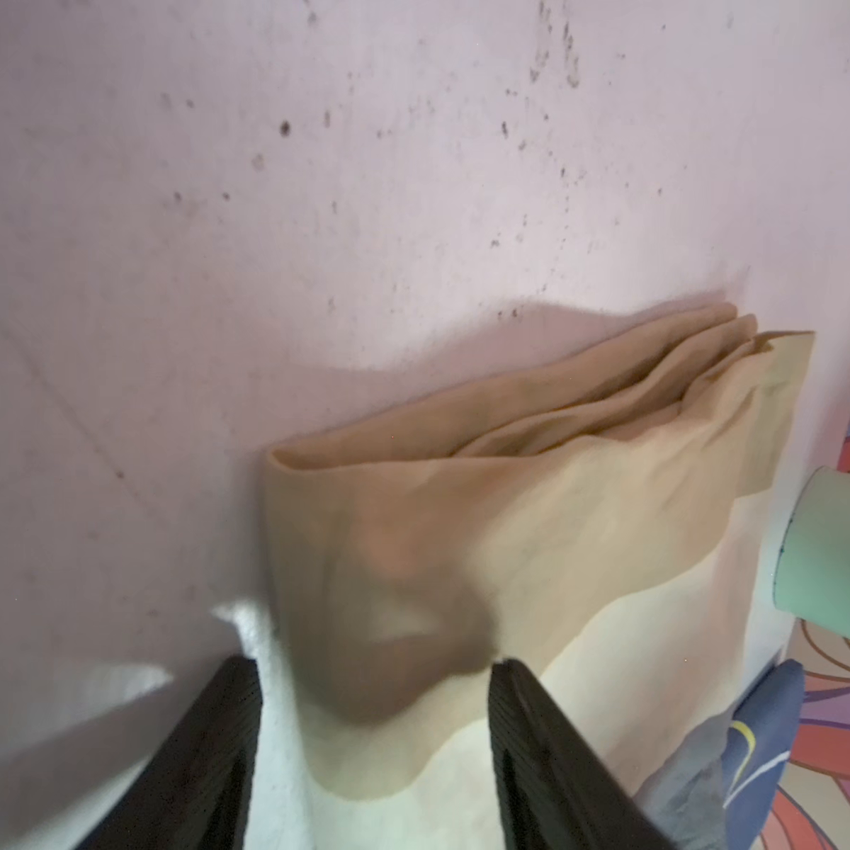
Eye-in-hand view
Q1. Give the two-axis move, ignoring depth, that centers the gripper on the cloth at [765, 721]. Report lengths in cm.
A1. Slide 28.2 centimeters to the right and 24.7 centimeters down.

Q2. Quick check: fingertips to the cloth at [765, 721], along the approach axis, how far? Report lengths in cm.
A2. That'd be 14.9 centimeters.

